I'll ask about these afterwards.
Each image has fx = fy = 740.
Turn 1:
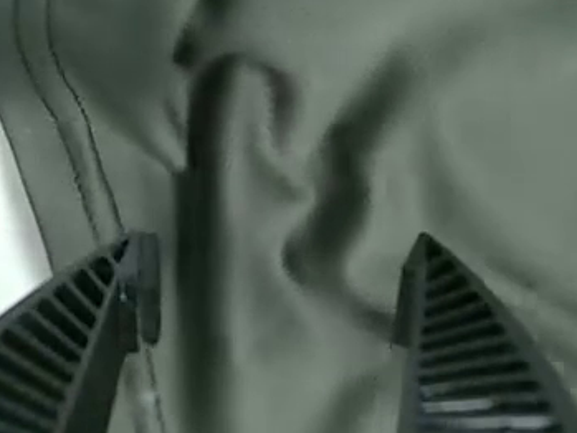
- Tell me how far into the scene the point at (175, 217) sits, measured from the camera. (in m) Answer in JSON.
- {"answer_m": 0.179}
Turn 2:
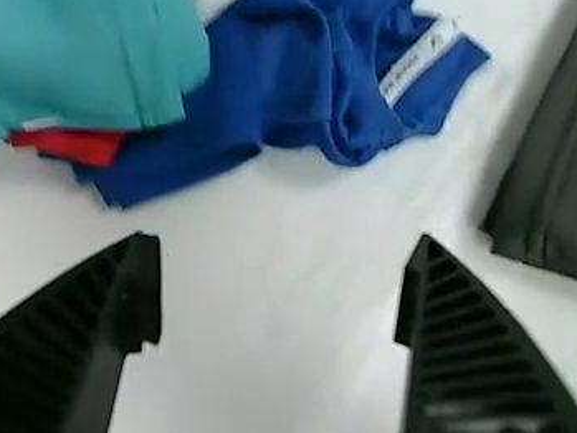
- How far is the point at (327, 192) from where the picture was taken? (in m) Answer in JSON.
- {"answer_m": 0.332}
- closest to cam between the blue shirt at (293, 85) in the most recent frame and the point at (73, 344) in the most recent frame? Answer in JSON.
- {"answer": "point at (73, 344) in the most recent frame"}
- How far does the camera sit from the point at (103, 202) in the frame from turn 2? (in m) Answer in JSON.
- {"answer_m": 0.350}
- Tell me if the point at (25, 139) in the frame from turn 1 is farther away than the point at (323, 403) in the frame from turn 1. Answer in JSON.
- {"answer": false}
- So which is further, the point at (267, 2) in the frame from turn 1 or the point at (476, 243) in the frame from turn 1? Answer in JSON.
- {"answer": "point at (476, 243) in the frame from turn 1"}
